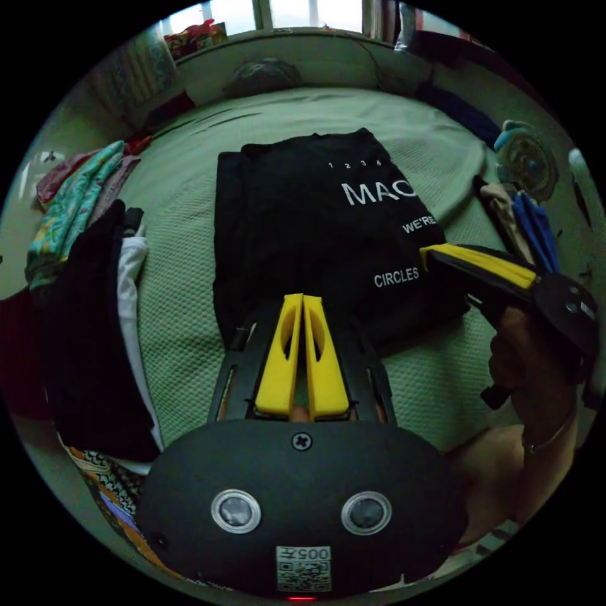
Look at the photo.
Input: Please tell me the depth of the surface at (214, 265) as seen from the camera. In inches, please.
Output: 7.6 in, roughly.
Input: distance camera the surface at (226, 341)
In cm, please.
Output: Depth: 16.8 cm.
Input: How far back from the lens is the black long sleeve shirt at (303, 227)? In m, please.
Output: Depth: 0.191 m.
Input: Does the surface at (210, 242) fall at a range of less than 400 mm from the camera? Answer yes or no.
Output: Yes.
